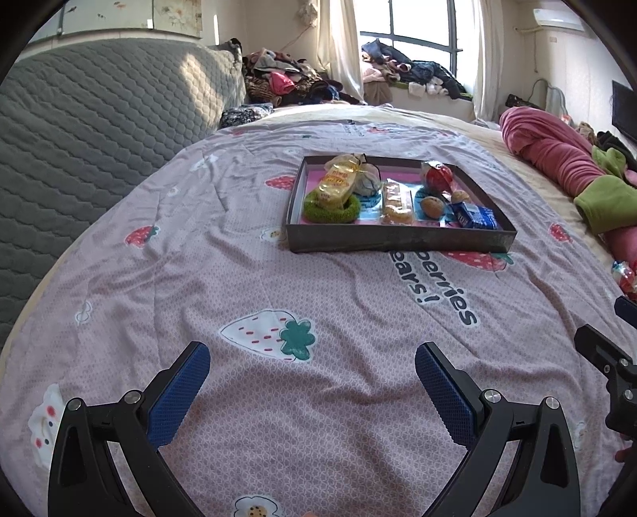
- Depth order question: does pixel <344, 291> come after pixel <130, 135> going away from the camera?
- No.
- Tell me the distance from the camera to pixel <513, 343>.
- 15.6cm.
- I want to know how far pixel <317, 290> is from the camera.
- 22.6cm.
- For my depth test, please say which of pixel <500, 275> and pixel <454, 451> is the farther object.
- Pixel <500, 275>.
- How far away from the viewer does pixel <287, 354> sit?
- 17.7cm.
